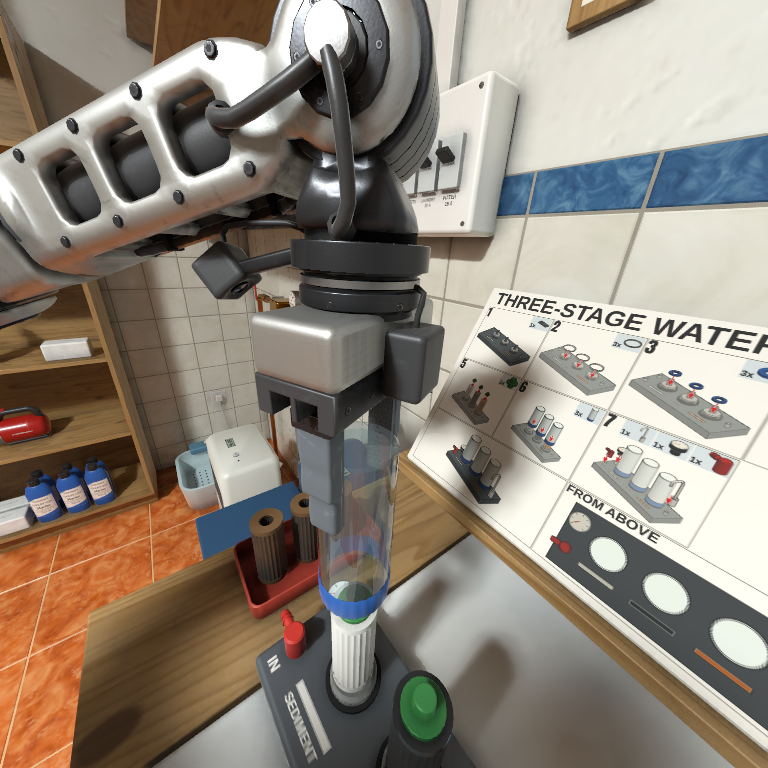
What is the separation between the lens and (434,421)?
0.48 meters

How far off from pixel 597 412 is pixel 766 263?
21.0 cm

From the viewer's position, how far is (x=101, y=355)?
4.249 ft

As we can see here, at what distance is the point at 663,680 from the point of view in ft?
0.82

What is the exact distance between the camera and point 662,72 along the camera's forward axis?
33.4 centimetres

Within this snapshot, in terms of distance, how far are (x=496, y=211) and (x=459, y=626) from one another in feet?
2.02

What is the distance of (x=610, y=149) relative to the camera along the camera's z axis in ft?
1.25

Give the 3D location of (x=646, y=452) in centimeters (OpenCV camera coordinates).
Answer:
(25.9, 6.7, 30.1)

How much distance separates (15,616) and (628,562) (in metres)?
1.90

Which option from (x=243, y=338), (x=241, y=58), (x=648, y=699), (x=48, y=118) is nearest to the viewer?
(x=241, y=58)

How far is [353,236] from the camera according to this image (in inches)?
5.00

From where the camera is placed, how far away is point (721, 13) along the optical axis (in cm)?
29.6

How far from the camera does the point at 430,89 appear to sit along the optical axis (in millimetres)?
111

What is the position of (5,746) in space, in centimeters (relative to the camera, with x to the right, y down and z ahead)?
(-103.2, 98.8, 83.3)

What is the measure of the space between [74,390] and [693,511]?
214.9cm

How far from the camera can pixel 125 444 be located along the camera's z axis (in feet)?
5.54

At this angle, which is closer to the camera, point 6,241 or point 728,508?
point 6,241

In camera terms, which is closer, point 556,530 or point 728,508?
point 728,508

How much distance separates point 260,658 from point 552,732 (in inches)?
12.25

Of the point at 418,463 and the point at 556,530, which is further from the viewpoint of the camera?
the point at 418,463

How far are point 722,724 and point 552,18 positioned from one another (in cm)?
75.6

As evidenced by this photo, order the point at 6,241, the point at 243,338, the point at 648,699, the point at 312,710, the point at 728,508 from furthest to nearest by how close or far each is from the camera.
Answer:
1. the point at 243,338
2. the point at 648,699
3. the point at 312,710
4. the point at 728,508
5. the point at 6,241

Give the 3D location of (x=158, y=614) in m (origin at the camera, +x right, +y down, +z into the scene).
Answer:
(-0.288, 0.294, 0.390)
